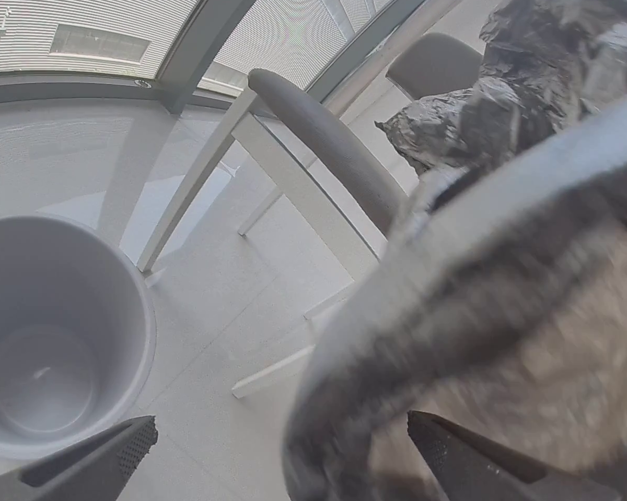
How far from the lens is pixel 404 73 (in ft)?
1.719

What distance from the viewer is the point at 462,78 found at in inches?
19.95

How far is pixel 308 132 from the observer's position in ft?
0.914

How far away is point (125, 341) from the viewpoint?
22.0 cm

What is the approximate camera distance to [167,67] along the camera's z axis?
883 millimetres

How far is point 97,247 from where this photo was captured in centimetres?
21.8

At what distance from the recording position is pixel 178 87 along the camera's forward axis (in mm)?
886

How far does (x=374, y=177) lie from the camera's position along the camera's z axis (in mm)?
275
